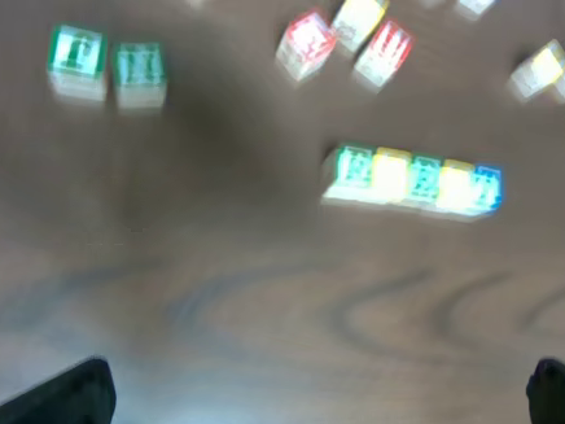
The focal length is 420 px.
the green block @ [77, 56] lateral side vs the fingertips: Left.
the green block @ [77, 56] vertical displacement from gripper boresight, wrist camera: Up by 2.2 inches.
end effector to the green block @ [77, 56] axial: 8.1 inches.
